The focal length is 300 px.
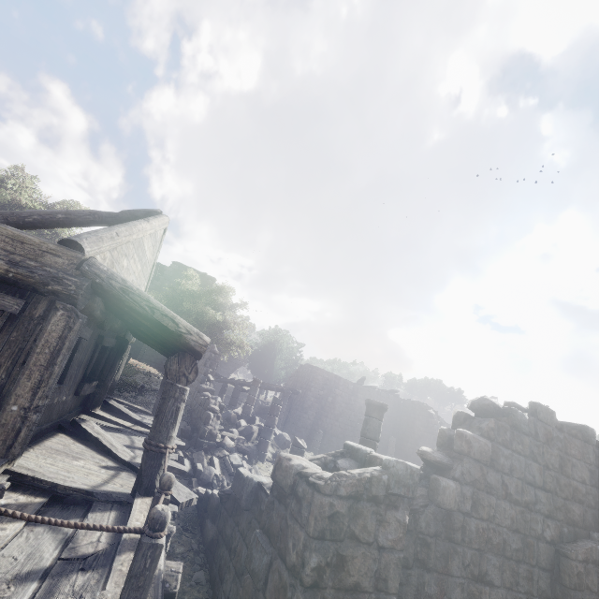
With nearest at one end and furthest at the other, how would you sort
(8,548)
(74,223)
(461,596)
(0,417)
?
1. (8,548)
2. (0,417)
3. (461,596)
4. (74,223)

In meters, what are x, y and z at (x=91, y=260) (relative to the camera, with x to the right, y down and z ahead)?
(-3.50, -0.65, 5.03)

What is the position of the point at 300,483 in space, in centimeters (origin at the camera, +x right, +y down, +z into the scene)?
(2, 239, 390)

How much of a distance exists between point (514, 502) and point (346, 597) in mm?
3800

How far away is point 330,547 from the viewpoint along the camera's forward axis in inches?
132

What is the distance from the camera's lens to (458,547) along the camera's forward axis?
454cm

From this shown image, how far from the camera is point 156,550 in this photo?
2611 millimetres

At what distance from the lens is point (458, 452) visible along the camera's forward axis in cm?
500

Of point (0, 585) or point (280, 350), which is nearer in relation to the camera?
point (0, 585)

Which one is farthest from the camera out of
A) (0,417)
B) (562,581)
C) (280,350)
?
(280,350)

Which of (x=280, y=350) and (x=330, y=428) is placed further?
(x=280, y=350)

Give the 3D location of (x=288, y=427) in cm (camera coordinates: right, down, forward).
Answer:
(-89, 1061, 2488)

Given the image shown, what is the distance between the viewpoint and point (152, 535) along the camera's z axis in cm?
262

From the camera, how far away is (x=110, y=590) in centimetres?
271

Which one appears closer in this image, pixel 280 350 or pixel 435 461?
pixel 435 461

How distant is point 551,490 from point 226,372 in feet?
86.7

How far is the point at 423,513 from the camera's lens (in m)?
4.38

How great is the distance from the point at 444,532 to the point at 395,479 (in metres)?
1.61

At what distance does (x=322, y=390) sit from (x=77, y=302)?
22.7 meters

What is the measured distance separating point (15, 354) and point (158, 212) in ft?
20.9

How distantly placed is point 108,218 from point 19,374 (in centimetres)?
557

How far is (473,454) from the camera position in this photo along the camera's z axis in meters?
5.00

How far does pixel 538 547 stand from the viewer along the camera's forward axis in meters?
5.34
